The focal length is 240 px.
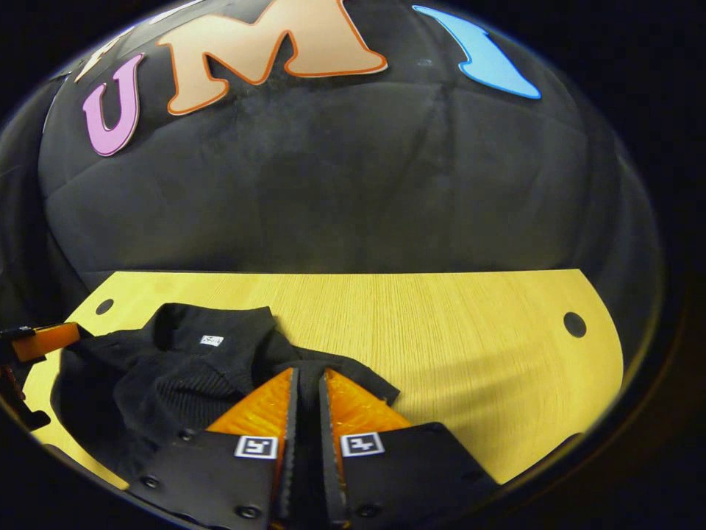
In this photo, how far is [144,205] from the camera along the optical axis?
342 mm

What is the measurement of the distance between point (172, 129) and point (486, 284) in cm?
57.6

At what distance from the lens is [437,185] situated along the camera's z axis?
327mm

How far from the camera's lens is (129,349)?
178mm

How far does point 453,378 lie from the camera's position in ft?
0.625

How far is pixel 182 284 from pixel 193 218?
0.456 ft

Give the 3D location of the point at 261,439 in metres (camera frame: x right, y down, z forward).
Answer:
(-0.027, 0.066, 0.057)

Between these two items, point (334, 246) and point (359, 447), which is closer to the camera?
point (359, 447)

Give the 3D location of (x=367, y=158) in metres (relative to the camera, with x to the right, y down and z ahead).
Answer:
(0.027, -0.168, 0.312)

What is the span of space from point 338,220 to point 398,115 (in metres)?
0.205

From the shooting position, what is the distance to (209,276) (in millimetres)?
371

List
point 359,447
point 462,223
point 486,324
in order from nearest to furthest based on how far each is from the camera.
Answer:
point 359,447, point 486,324, point 462,223

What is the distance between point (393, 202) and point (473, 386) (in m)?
0.286

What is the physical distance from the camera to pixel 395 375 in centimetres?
19.8

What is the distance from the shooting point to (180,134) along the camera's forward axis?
0.272 m

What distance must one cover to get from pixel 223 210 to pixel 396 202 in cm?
27.9

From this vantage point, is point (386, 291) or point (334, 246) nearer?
point (386, 291)

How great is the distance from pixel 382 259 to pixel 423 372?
0.759 feet

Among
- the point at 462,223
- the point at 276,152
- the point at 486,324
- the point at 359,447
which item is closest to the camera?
the point at 359,447

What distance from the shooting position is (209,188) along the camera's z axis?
13.15 inches

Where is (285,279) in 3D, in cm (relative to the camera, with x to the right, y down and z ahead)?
(-9.9, 2.3, 35.1)

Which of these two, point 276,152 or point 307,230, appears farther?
point 307,230

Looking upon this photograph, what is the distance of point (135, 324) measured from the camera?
0.246 m
